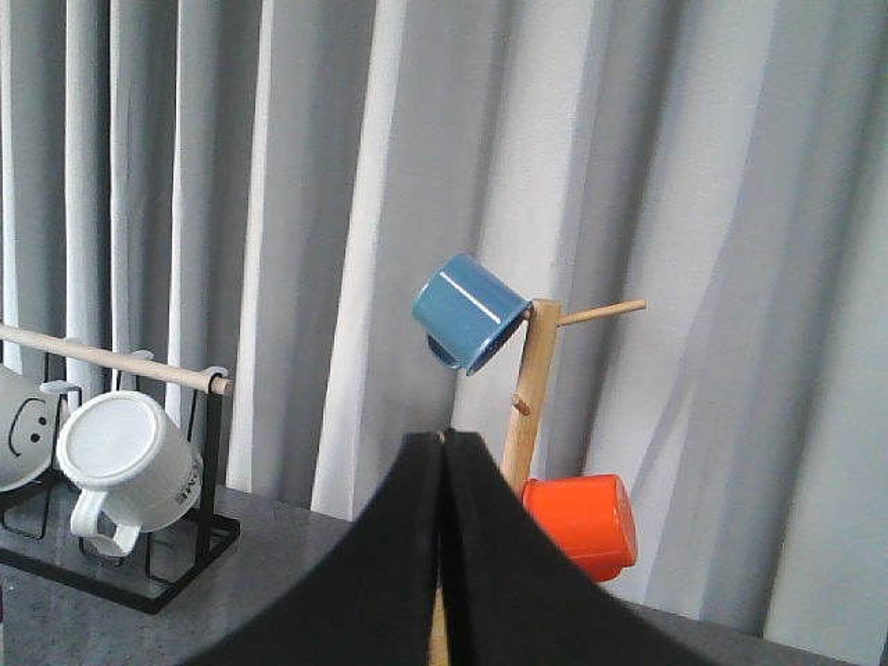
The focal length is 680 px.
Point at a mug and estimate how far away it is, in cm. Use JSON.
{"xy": [133, 465], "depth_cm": 49.1}
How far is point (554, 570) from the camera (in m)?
0.072
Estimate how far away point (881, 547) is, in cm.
57.0
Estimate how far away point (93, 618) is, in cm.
51.8
